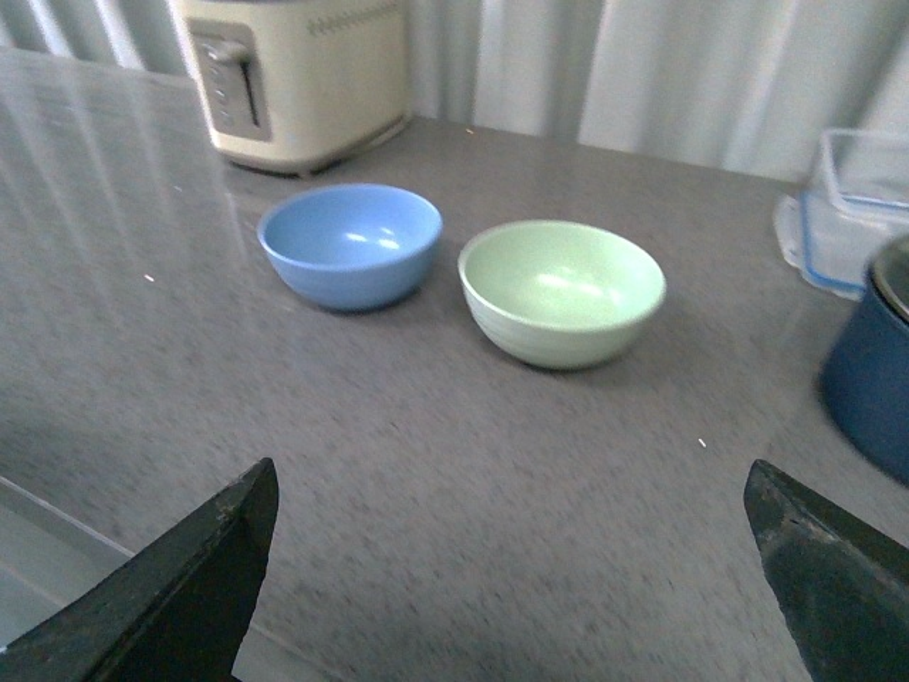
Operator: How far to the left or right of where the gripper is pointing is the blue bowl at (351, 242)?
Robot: Left: 9.8 centimetres.
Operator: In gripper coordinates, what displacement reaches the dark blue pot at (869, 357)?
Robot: Right: 22.6 centimetres, down: 9.4 centimetres, forward: 19.7 centimetres.
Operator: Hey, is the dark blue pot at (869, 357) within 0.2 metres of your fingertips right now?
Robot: No.
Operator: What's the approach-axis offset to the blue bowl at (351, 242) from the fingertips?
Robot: About 38.6 centimetres.
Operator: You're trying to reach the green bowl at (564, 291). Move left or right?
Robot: Right.
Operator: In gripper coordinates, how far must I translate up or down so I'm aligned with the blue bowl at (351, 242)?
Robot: Down: 9.4 centimetres.
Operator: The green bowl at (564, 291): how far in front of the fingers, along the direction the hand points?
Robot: About 32.3 centimetres.
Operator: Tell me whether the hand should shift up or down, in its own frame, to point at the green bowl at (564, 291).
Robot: Down.
